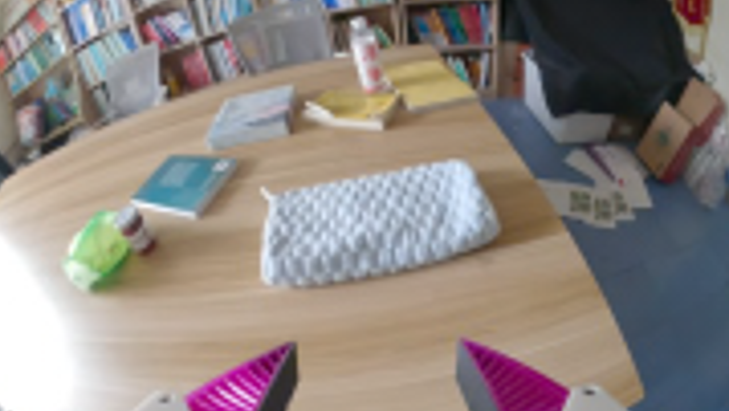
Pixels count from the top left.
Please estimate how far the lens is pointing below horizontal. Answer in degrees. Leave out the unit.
43
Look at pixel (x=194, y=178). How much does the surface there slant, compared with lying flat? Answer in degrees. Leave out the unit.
1
